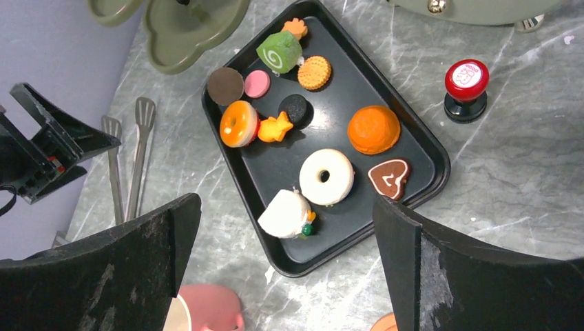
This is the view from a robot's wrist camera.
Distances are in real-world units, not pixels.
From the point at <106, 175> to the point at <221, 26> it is 0.382 m.
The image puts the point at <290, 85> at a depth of 0.443 m.
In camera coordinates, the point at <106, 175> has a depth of 0.611 m.
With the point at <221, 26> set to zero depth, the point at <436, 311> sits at -0.438 m.
